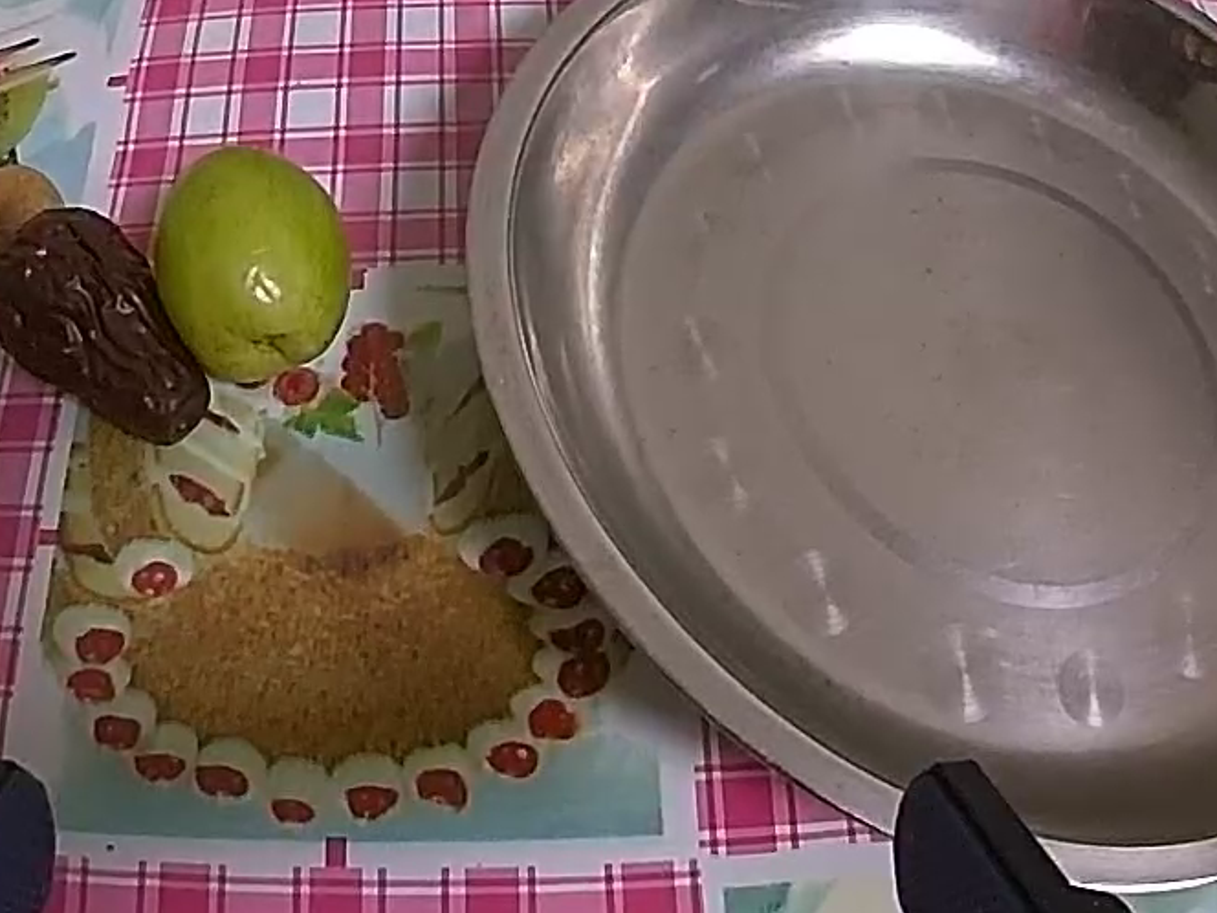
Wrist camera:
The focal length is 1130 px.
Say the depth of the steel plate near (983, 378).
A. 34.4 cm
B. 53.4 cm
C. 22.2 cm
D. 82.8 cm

C

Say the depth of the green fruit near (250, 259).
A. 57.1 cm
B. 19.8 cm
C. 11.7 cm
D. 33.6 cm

B

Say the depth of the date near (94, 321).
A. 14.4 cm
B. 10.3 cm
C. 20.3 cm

C

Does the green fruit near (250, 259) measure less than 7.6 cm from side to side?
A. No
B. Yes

B

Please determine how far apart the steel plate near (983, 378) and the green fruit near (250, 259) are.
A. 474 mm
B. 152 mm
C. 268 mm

B

